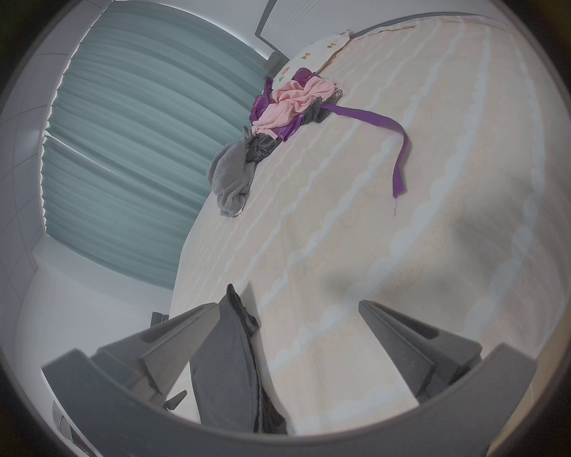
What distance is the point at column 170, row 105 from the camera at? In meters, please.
0.928 m or so.

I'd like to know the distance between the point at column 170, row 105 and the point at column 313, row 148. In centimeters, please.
roughly 158.6 cm

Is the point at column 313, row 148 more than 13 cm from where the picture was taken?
Yes

